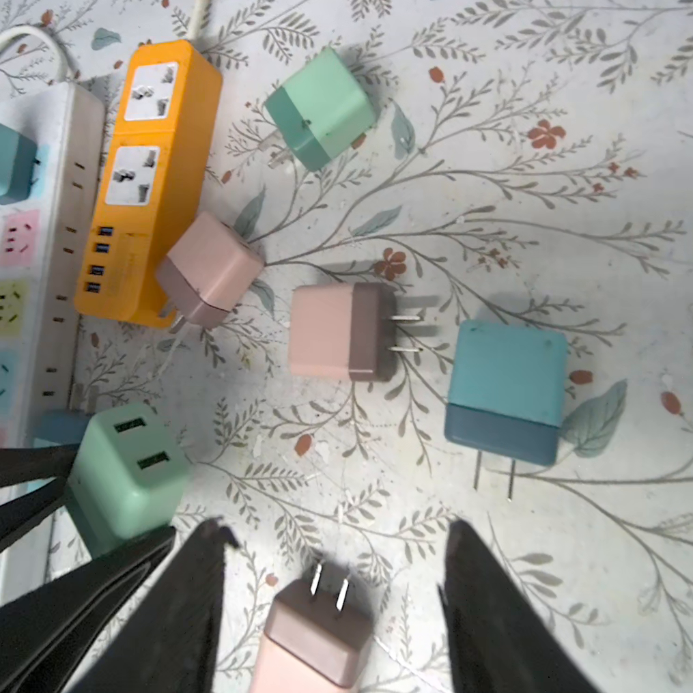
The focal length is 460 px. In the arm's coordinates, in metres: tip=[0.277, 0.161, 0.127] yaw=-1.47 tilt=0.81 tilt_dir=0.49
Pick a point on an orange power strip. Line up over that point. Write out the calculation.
Orange power strip: at (150, 186)
Spot straight below the gripper: (438, 482)
Offset right in the picture ≈ -0.148 m
Offset up in the picture ≈ 0.144 m
Picture right, in the arm's axes = (cos(yaw), sin(yaw)) = (cos(-1.47), sin(-1.47)) = (0.101, -0.995)
Picture up, in the arm's axes = (-sin(yaw), cos(yaw)) = (0.995, 0.101)
Move = offset right × picture right + offset up × picture up = -0.148 × (0.101, -0.995) + 0.144 × (0.995, 0.101) = (0.128, 0.162) m
Goal = tip + move = (0.277, 0.161) + (0.128, 0.162) = (0.405, 0.323) m
Distance to move = √(0.128² + 0.162²) = 0.206 m
Lined up before the move (within 0.02 m)? 0.206 ≥ 0.02, so no
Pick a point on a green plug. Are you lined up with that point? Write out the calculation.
Green plug: at (128, 478)
Spot straight below the gripper: (438, 482)
Offset right in the picture ≈ -0.095 m
Offset up in the picture ≈ 0.005 m
Picture right, in the arm's axes = (cos(yaw), sin(yaw)) = (cos(-1.47), sin(-1.47)) = (0.101, -0.995)
Picture up, in the arm's axes = (-sin(yaw), cos(yaw)) = (0.995, 0.101)
Move = offset right × picture right + offset up × picture up = -0.095 × (0.101, -0.995) + 0.005 × (0.995, 0.101) = (-0.005, 0.095) m
Goal = tip + move = (0.277, 0.161) + (-0.005, 0.095) = (0.272, 0.256) m
Distance to move = √((-0.005)² + 0.095²) = 0.095 m
Lined up (within 0.02 m)? 0.095 ≥ 0.02, so no
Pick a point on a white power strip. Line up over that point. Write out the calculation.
White power strip: at (18, 319)
Spot straight below the gripper: (438, 482)
Offset right in the picture ≈ -0.243 m
Offset up in the picture ≈ 0.079 m
Picture right, in the arm's axes = (cos(yaw), sin(yaw)) = (cos(-1.47), sin(-1.47)) = (0.101, -0.995)
Picture up, in the arm's axes = (-sin(yaw), cos(yaw)) = (0.995, 0.101)
Move = offset right × picture right + offset up × picture up = -0.243 × (0.101, -0.995) + 0.079 × (0.995, 0.101) = (0.054, 0.250) m
Goal = tip + move = (0.277, 0.161) + (0.054, 0.250) = (0.331, 0.411) m
Distance to move = √(0.054² + 0.250²) = 0.256 m
Lined up before the move (within 0.02 m)? 0.256 ≥ 0.02, so no
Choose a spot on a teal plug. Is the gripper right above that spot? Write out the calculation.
Teal plug: at (319, 109)
Spot straight below the gripper: (438, 482)
Offset right in the picture ≈ -0.045 m
Offset up in the picture ≈ 0.165 m
Picture right, in the arm's axes = (cos(yaw), sin(yaw)) = (cos(-1.47), sin(-1.47)) = (0.101, -0.995)
Picture up, in the arm's axes = (-sin(yaw), cos(yaw)) = (0.995, 0.101)
Move = offset right × picture right + offset up × picture up = -0.045 × (0.101, -0.995) + 0.165 × (0.995, 0.101) = (0.160, 0.061) m
Goal = tip + move = (0.277, 0.161) + (0.160, 0.061) = (0.437, 0.222) m
Distance to move = √(0.160² + 0.061²) = 0.171 m
Lined up (within 0.02 m)? 0.171 ≥ 0.02, so no
